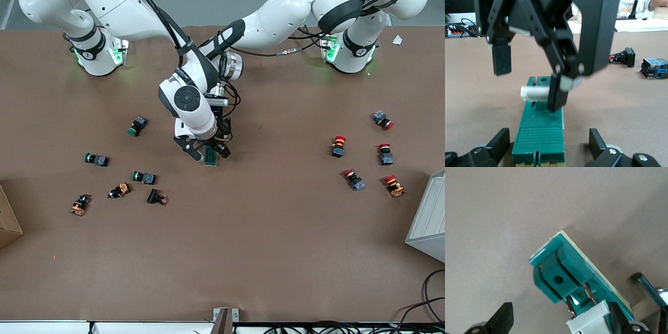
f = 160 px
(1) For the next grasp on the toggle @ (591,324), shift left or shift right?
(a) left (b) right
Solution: (b)
